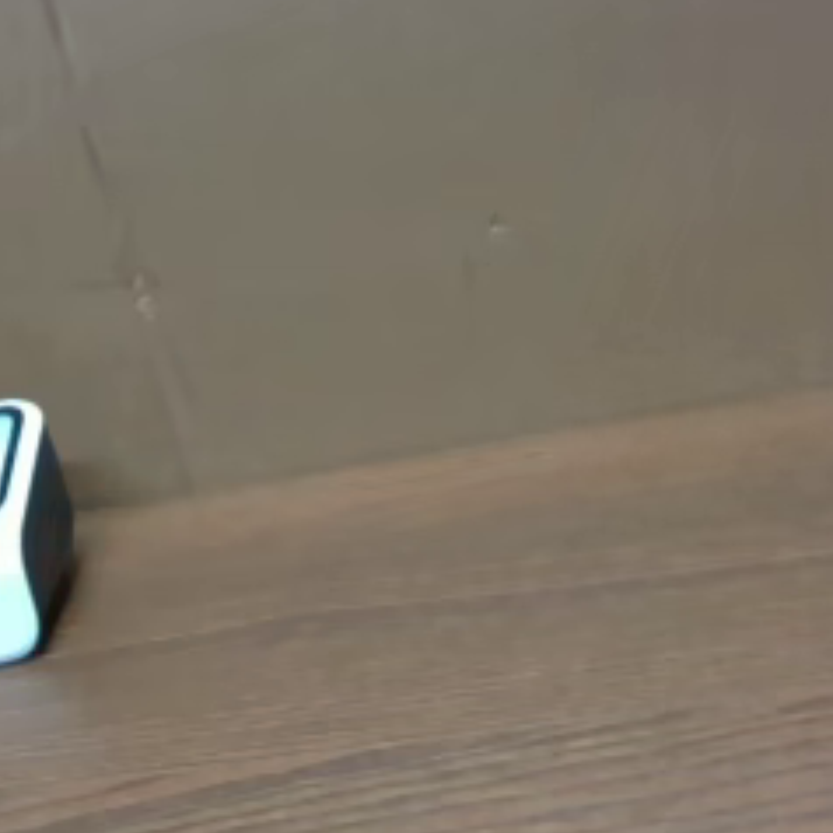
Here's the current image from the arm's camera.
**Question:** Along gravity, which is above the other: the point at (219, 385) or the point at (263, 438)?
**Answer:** the point at (219, 385)

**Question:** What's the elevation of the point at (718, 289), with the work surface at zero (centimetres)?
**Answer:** approximately 6.3 cm

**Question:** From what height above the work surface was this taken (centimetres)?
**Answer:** approximately 26.0 cm

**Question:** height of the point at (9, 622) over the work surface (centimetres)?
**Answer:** approximately 2.3 cm

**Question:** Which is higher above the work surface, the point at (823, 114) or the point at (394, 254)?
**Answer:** the point at (823, 114)

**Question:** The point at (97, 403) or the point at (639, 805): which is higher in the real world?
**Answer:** the point at (97, 403)

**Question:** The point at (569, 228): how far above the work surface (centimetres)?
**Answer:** approximately 10.9 cm

